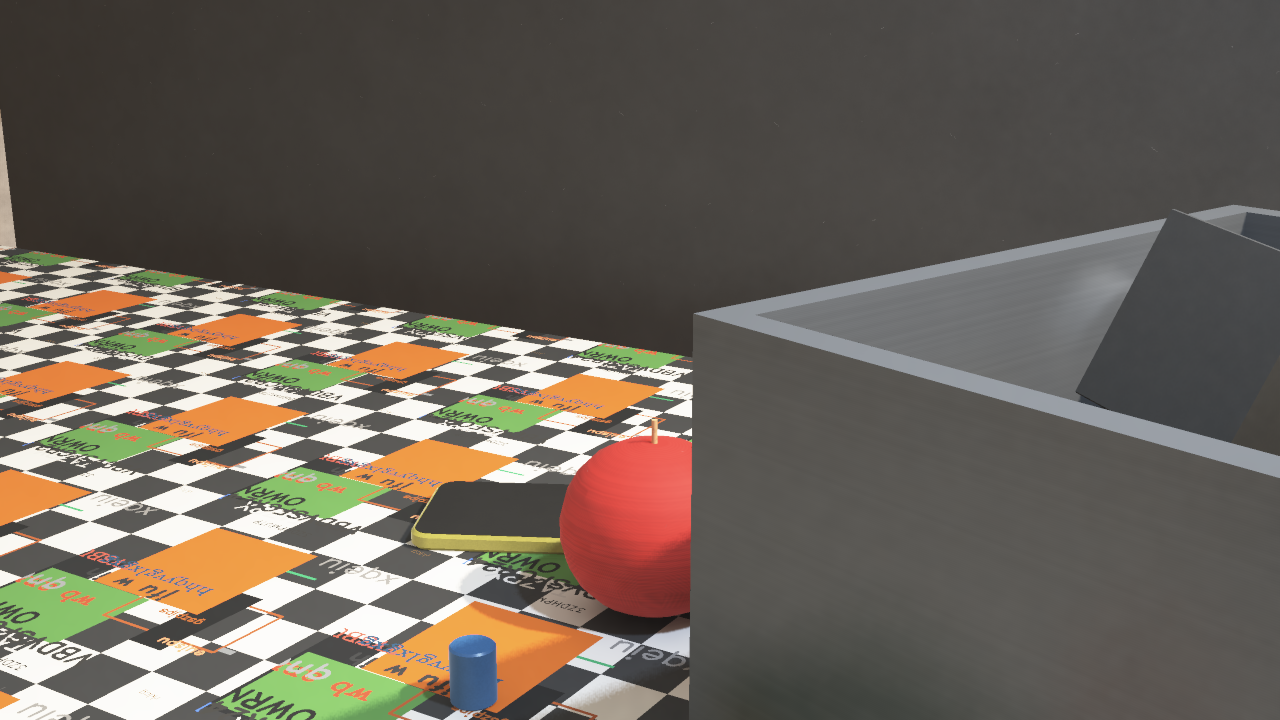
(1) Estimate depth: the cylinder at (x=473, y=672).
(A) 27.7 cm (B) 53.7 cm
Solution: (B)
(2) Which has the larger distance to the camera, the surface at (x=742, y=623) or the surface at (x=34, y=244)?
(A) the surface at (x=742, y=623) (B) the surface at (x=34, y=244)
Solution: (B)
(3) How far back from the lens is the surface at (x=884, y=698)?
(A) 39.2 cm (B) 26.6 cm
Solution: (A)
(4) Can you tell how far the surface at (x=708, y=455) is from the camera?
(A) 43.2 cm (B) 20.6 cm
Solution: (A)
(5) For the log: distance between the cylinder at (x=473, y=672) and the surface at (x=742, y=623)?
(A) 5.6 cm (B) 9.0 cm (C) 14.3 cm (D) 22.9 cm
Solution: (C)
